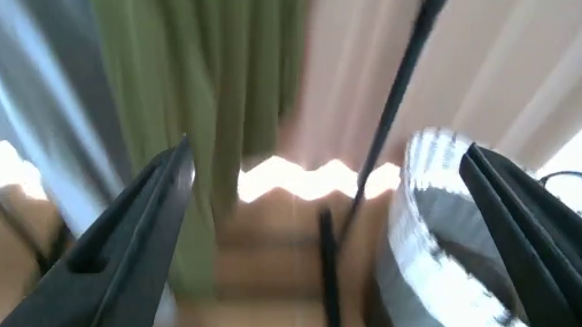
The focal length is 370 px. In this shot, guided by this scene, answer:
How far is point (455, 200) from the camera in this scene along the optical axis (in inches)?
35.17

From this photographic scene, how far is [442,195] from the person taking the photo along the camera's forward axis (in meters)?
0.903

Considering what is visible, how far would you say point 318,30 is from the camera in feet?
2.646

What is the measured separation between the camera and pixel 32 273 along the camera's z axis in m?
0.970

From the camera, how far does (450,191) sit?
892mm

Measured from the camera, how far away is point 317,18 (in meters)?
0.786

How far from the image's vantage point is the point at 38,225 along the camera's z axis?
1018 millimetres

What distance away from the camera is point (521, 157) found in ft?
3.889
